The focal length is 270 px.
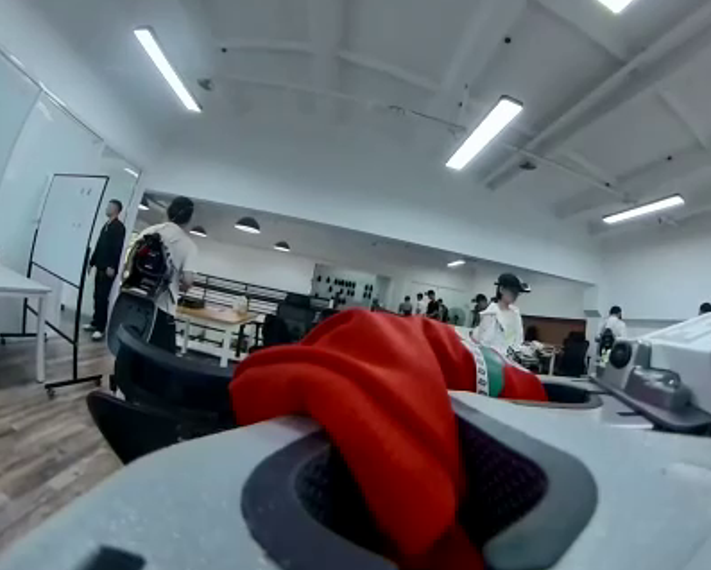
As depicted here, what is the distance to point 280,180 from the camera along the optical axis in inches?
158.38

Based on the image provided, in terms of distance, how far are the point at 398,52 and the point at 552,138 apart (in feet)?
7.430

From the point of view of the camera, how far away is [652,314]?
3107mm

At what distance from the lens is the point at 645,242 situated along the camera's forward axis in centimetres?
329.0

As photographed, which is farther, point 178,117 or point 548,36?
point 178,117

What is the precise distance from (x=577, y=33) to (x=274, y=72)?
11.891 ft

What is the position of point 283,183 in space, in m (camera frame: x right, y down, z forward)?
(-1.137, -1.531, 4.025)

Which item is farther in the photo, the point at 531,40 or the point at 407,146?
the point at 407,146

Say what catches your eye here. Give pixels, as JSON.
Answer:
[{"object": "red cloth", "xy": [394, 436]}]

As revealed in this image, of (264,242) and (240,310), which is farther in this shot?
(264,242)

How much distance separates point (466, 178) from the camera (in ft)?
13.801

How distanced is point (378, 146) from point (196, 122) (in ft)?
10.346

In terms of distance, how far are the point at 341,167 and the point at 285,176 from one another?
0.874 meters

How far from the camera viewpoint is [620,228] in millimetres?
3796

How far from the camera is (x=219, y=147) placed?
3.963 m

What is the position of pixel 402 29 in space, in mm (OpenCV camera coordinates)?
(358, -2646, 2093)

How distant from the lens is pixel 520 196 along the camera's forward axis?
4.266 metres

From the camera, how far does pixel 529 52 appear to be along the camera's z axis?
1783 millimetres
